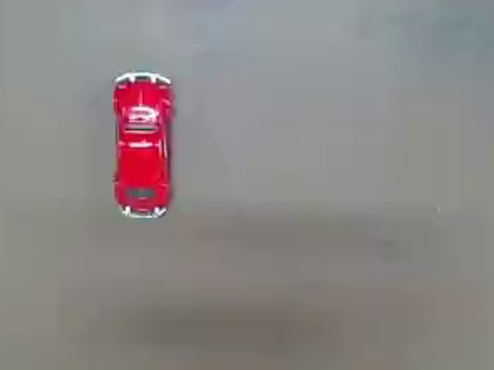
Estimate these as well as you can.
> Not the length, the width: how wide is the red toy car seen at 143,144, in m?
0.044m
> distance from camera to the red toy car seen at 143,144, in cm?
51.2cm
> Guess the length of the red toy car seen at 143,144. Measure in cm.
11.7cm
